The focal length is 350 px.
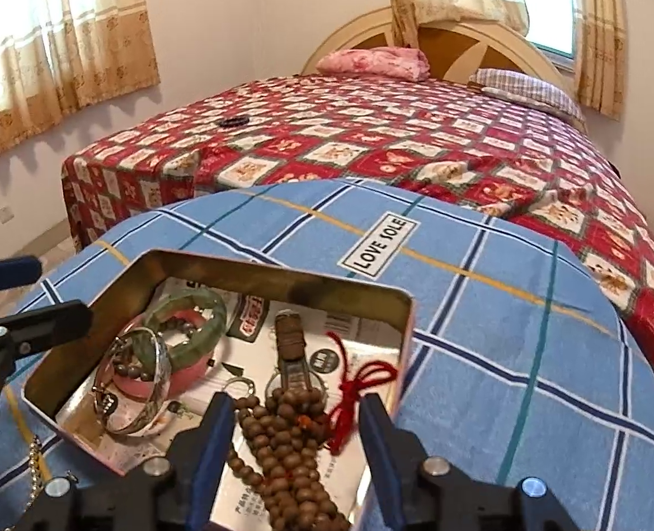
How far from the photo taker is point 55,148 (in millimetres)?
1379

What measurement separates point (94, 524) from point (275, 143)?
1.958 feet

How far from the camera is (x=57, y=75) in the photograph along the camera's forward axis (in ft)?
3.837

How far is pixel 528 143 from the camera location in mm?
722

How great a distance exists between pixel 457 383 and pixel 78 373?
0.249 meters

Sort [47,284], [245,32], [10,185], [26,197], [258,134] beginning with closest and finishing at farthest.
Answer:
[47,284] < [258,134] < [10,185] < [26,197] < [245,32]

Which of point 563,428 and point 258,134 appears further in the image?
point 258,134

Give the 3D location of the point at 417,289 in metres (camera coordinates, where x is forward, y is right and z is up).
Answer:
(0.257, 0.069, -0.017)

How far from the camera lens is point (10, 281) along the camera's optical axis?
0.452 ft

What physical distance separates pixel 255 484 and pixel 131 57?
224.2cm

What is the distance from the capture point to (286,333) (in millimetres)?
202

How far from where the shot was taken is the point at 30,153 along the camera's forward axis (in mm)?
1247

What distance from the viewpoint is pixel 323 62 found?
176.0 centimetres

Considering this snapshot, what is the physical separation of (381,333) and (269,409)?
8.7 cm

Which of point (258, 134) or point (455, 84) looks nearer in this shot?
point (258, 134)

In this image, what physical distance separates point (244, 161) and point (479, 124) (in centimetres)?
65.9

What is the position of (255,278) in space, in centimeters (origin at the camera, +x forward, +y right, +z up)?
(22.5, -4.7, -0.8)

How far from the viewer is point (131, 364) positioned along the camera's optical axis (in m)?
0.187

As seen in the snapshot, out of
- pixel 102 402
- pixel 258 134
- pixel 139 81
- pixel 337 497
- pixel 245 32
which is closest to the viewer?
pixel 337 497

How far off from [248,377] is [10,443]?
0.610 ft

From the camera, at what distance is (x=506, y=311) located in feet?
0.754

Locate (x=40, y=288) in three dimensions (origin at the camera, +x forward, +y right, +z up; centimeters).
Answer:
(26.0, -29.1, -1.2)
